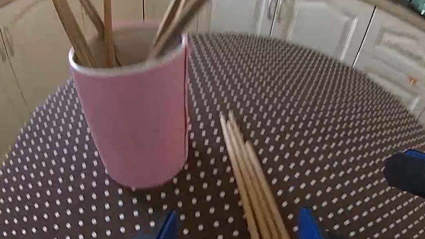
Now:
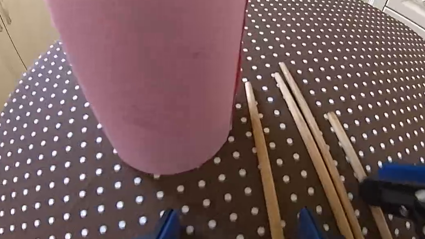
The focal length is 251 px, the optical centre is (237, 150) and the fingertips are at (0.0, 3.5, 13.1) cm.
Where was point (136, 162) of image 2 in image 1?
[120, 178]
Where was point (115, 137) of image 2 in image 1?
[107, 161]
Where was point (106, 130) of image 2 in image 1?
[101, 156]
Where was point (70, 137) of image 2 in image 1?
[74, 160]
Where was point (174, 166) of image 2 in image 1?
[146, 182]
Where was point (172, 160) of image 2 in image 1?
[144, 178]
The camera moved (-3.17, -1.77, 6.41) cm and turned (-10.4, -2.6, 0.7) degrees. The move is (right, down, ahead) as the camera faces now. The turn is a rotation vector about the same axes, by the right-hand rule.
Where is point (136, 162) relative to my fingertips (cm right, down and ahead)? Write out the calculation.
Same point in image 1: (120, 178)
Lens distortion: significant, but it mostly cancels in the depth
With the camera's turn undone = (120, 178) rotated by (10.4, 2.6, -0.7) degrees = (134, 134)
Shift in y = 134 - 162 = -28 px
Pixels from centre = 134 - 150 = -16 px
Depth = (focal length * move down - pixels from centre * move ahead) / shift = (251 * (-1.77) - (-16) * 6.41) / (-28) = (-444.27 - (-102.56)) / (-28) = -341.71 / (-28) = 12.2 cm
Right of the camera ~ -5.2 cm
Down from the camera ~ 0.6 cm
Offset = (right, down, depth) - fingertips = (-5.2, 0.6, 12.2) - (0.0, 3.5, 13.1) = (-5.2, -2.9, -0.9) cm
Is that point where the fingertips would close? no
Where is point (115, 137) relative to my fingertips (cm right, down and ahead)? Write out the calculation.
Same point in image 1: (107, 161)
Lens distortion: too large to triangulate
Estimated depth ~ 11.6 cm
Right of the camera ~ -6.2 cm
Down from the camera ~ -0.6 cm
Offset = (right, down, depth) - fingertips = (-6.2, -0.6, 11.6) - (0.0, 3.5, 13.1) = (-6.2, -4.1, -1.5) cm
Is that point where the fingertips would close? no
